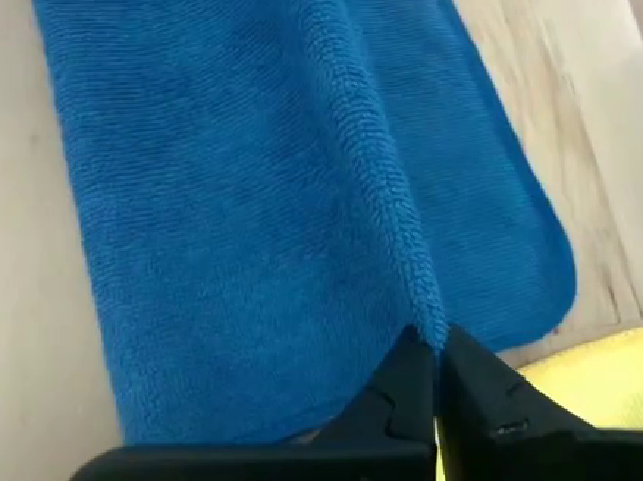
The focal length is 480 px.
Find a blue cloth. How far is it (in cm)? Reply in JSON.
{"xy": [313, 208], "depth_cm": 15.1}
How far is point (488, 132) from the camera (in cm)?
18.1
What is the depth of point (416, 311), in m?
0.10
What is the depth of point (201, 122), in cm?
15.4
